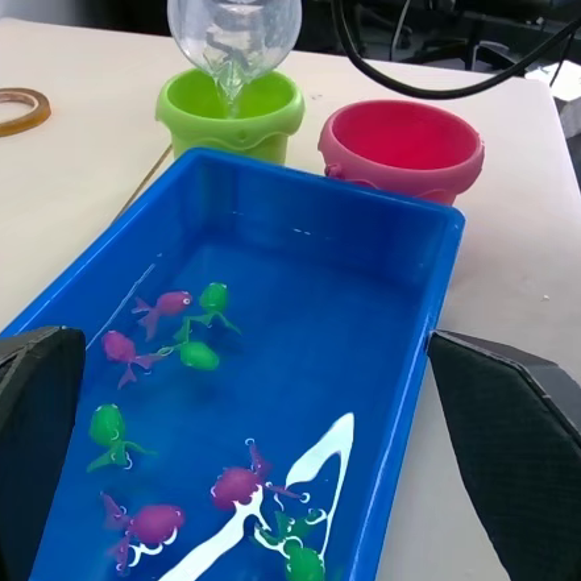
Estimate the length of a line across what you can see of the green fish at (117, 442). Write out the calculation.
Actual size ~ 3.1 cm
Opposite edges: (111, 405), (121, 465)
Size in the image = sqrt((121 - 111)**2 + (465 - 405)**2) = 61 px
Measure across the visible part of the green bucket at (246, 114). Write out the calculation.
Actual size ~ 10.5 cm
Opposite edges: (157, 108), (301, 119)
Size in the image = sqrt((301 - 157)**2 + (119 - 108)**2) = 144 px
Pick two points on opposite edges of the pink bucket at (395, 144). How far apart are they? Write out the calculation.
Actual size ~ 10.7 cm
Opposite edges: (324, 128), (482, 164)
Size in the image = sqrt((482 - 324)**2 + (164 - 128)**2) = 162 px
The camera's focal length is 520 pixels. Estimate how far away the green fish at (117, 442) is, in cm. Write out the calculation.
Distance from the camera = focal length * actual size / size in the image = 520 * 3.1 / 61 = 26.4 cm
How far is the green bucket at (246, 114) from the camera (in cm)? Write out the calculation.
Distance from the camera = focal length * actual size / size in the image = 520 * 10.5 / 144 = 37.9 cm
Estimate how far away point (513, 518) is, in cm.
7.1
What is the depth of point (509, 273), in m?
0.401
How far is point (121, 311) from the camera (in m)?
0.315
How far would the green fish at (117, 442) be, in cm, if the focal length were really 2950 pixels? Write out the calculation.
Distance from the camera = focal length * actual size / size in the image = 2950 * 3.1 / 61 = 149.9 cm
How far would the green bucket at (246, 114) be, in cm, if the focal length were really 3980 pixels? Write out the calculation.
Distance from the camera = focal length * actual size / size in the image = 3980 * 10.5 / 144 = 290.2 cm
